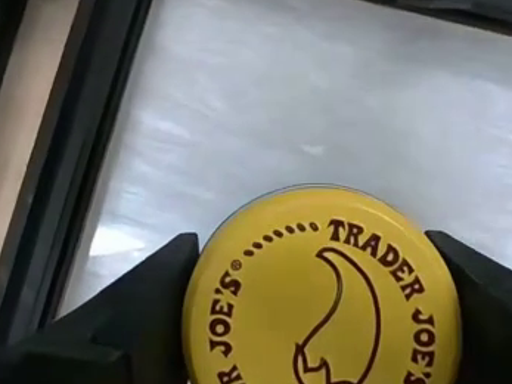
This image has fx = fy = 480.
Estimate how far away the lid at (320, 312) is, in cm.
7.9
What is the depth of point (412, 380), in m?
0.076
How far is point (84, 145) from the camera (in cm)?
18.8
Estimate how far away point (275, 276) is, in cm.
7.8
